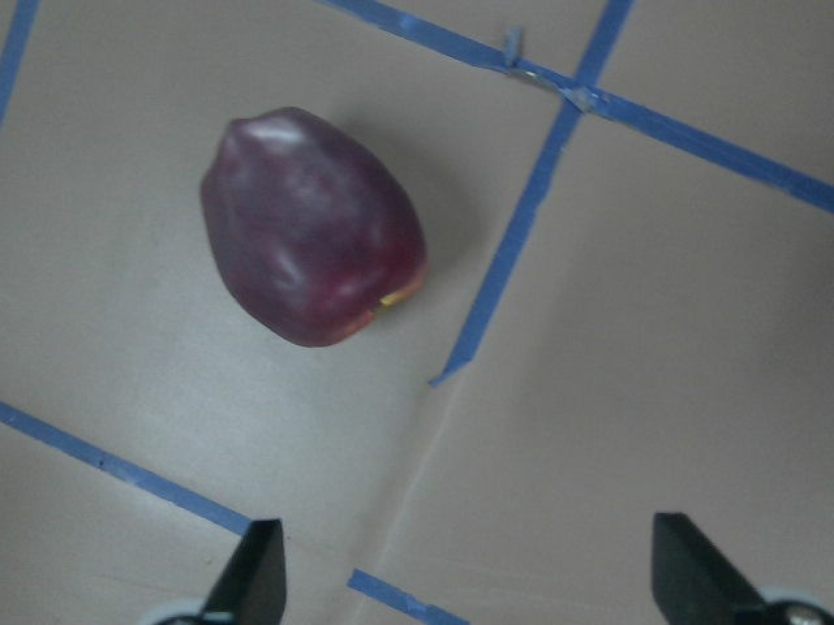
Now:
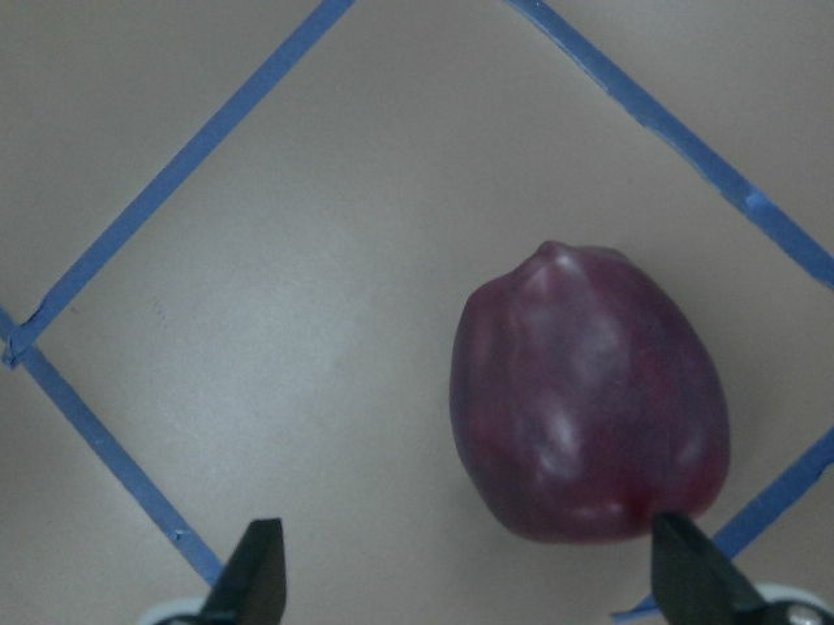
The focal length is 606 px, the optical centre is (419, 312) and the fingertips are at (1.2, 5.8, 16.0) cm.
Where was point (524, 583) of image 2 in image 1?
[353, 387]
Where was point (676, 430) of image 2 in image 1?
[359, 225]
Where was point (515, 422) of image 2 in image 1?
[250, 264]
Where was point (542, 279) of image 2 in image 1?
[235, 152]
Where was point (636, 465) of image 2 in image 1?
[343, 259]
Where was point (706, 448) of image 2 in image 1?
[387, 229]
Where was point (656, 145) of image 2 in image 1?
[313, 6]
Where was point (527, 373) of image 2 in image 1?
[245, 226]
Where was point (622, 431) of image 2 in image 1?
[319, 240]
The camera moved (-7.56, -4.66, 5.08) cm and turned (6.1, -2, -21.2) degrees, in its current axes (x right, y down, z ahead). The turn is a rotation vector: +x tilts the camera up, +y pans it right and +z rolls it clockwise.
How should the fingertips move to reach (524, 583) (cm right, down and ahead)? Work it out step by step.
Same point in image 1: (353, 387)
Lens distortion: small
Corrected for the turn = (353, 387) rotated by (-6.1, 2, 21.2) degrees = (338, 426)
Parallax in x = 338 - 524 = -186 px
Pixels from centre = 338 - 419 = -81 px
Depth = (focal length * move right - pixels from centre * move ahead) / parallax = (606 * (-7.56) - (-81) * 5.08) / (-186) = (-4581.36 - (-411.48)) / (-186) = -4169.88 / (-186) = 22.4 cm
Right of the camera = (x - centre x) * depth / focal length = (524 - 419) * 22.4 / 606 = 3.9 cm
Down from the camera = (y - centre y) * depth / focal length = (583 - 312) * 22.4 / 606 = 10.0 cm
Offset = (right, down, depth) - fingertips = (3.9, 10.0, 22.4) - (1.2, 5.8, 16.0) = (2.7, 4.2, 6.4) cm
Between the fingers? no
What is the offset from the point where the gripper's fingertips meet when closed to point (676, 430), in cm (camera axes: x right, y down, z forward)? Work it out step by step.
Same point in image 1: (359, 225)
Lens distortion: small
Corrected for the turn = (359, 225) rotated by (-6.1, 2, 21.2) degrees = (404, 277)
Parallax in x = 404 - 676 = -272 px
Pixels from centre = 404 - 419 = -15 px
Depth = (focal length * move right - pixels from centre * move ahead) / parallax = (606 * (-7.56) - (-15) * 5.08) / (-272) = (-4581.36 - (-76.2)) / (-272) = -4505.16 / (-272) = 16.6 cm
Right of the camera = (x - centre x) * depth / focal length = (676 - 419) * 16.6 / 606 = 7.0 cm
Down from the camera = (y - centre y) * depth / focal length = (430 - 312) * 16.6 / 606 = 3.2 cm
Offset = (right, down, depth) - fingertips = (7.0, 3.2, 16.6) - (1.2, 5.8, 16.0) = (5.8, -2.6, 0.6) cm
Between the fingers? no
